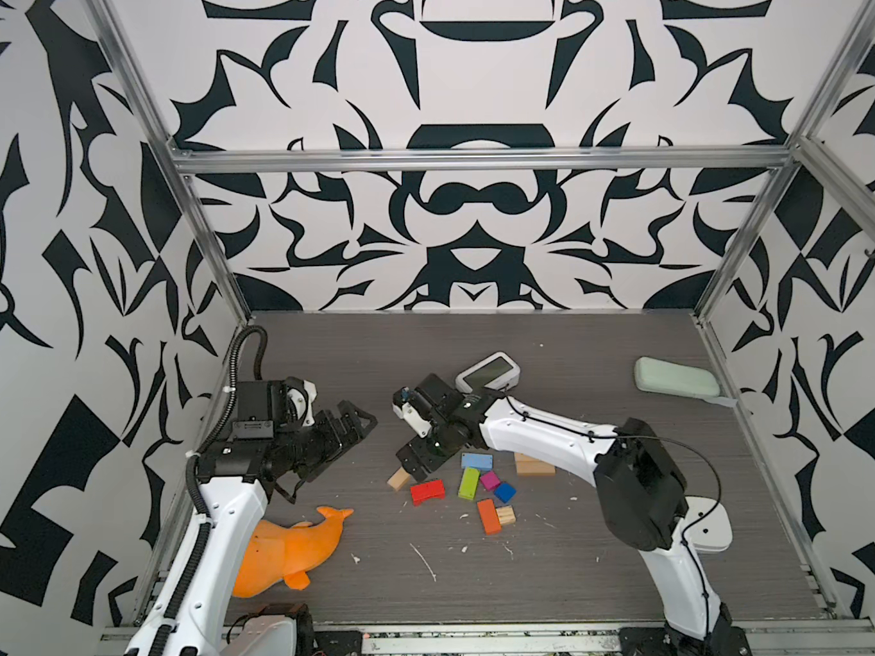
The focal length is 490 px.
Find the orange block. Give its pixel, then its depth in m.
(491, 524), 0.882 m
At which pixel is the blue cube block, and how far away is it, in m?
(505, 491), 0.930 m
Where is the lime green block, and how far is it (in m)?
(469, 482), 0.932 m
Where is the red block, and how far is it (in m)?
(426, 491), 0.904 m
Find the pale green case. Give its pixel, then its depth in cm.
(652, 374), 108.7 cm
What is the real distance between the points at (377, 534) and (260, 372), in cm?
37.0
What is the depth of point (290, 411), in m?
0.681
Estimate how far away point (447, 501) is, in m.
0.922
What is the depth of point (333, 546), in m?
0.839
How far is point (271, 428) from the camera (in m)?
0.604
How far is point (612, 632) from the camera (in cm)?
78.5
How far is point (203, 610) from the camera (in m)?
0.425
